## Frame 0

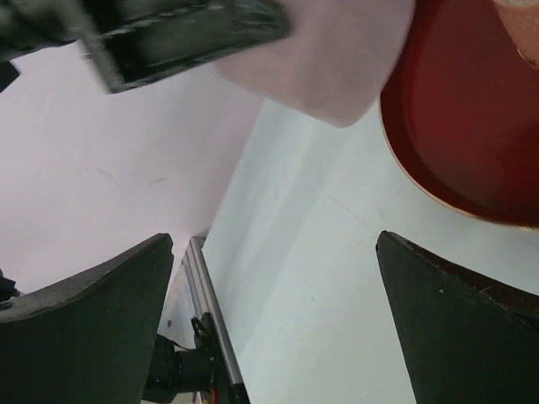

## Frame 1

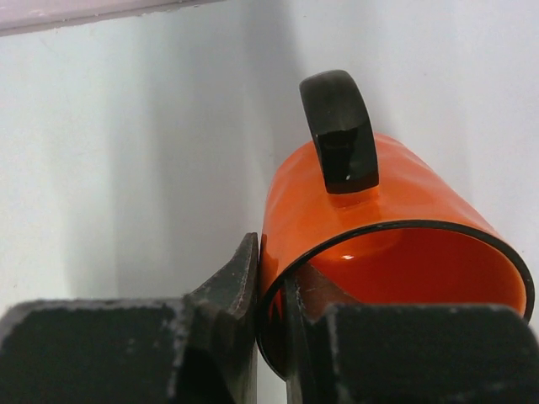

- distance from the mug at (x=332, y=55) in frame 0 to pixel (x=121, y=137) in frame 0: 582 millimeters.
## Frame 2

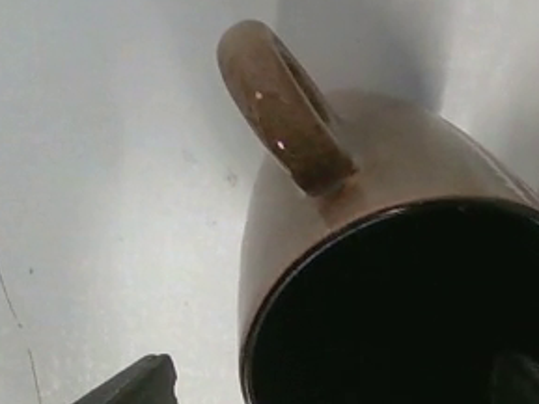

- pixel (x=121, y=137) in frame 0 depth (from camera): 669 millimeters.
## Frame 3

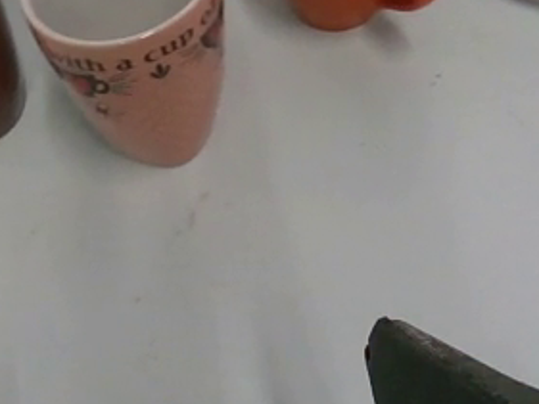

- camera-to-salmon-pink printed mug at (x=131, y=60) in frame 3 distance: 247 millimeters.
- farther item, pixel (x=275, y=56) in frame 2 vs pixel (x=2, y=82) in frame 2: Pixel (x=2, y=82) in frame 2.
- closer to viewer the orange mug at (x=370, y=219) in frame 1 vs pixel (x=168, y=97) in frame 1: The orange mug at (x=370, y=219) in frame 1.
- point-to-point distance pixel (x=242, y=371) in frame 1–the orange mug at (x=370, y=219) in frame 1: 52 millimeters.
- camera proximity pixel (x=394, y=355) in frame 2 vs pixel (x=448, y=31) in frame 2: Pixel (x=394, y=355) in frame 2.
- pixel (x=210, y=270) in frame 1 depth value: 204 millimeters.
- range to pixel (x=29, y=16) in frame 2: 179 millimeters.
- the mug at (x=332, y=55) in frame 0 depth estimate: 180 millimeters.
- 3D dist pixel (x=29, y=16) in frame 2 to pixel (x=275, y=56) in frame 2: 79 millimeters.
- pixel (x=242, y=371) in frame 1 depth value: 72 millimeters.
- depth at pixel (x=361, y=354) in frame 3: 262 millimeters.
